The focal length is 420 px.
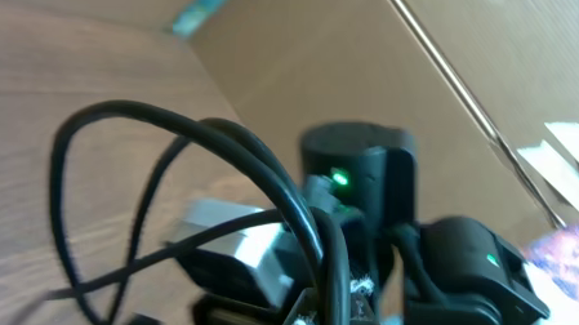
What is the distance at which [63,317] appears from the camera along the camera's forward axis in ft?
1.503

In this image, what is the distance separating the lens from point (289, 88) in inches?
36.64

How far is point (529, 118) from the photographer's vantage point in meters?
0.739

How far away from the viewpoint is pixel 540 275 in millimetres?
276

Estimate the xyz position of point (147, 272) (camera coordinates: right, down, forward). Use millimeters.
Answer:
(-180, 142, 563)

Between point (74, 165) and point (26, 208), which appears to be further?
point (74, 165)

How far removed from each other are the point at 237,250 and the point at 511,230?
787 mm

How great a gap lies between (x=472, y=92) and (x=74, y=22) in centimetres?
72.1

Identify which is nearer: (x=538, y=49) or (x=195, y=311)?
(x=195, y=311)

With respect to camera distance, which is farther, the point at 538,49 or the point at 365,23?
the point at 365,23

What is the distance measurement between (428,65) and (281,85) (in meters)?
0.321

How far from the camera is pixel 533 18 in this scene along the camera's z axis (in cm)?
70.9

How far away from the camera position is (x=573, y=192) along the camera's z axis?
729 mm

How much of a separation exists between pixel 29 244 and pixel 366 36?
66.1 cm

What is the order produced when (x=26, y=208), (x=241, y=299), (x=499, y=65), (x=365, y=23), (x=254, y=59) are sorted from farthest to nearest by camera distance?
(x=254, y=59)
(x=365, y=23)
(x=499, y=65)
(x=26, y=208)
(x=241, y=299)

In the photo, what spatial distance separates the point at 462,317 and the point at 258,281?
0.439 feet

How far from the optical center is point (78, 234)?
0.526 metres

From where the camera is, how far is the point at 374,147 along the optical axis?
0.764ft

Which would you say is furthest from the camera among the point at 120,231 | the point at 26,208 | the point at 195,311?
the point at 120,231

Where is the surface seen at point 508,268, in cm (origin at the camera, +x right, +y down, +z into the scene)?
(14.0, 6.8, 25.3)

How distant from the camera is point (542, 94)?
723 millimetres

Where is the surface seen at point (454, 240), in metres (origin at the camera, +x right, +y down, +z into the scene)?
(0.105, 0.050, 0.255)

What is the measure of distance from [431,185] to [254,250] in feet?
2.445
